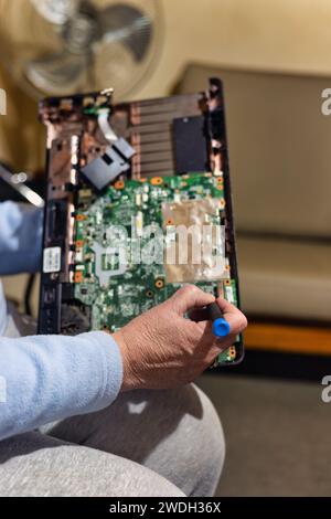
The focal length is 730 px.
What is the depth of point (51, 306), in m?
1.006
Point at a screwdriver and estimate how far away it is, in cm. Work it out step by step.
Position in the image: (217, 320)
Edge pixels: (210, 304), (225, 336)
Size in the image = sqrt((225 - 210)^2 + (336 - 304)^2) = 35 px
Actual size: about 4.2 cm
Depth = focal length * actual size / size in the image = 730 * 4.2 / 35 = 87.6 cm
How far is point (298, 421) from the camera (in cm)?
144.0
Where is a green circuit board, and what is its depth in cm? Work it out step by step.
Position in the image: (139, 276)
Edge pixels: (91, 325), (203, 172)
Size in the image = sqrt((203 - 91)^2 + (325 - 172)^2) = 190 px
Actual size: about 26.4 cm
Depth = focal length * actual size / size in the image = 730 * 26.4 / 190 = 101.4 cm
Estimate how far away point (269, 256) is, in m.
1.426
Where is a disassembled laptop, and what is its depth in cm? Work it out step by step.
Position in the image: (131, 200)
Edge pixels: (98, 328), (162, 98)
Size in the image = sqrt((162 - 98)^2 + (328 - 98)^2) = 239 px
Actual size: about 33.8 cm
Depth = focal length * actual size / size in the image = 730 * 33.8 / 239 = 103.2 cm
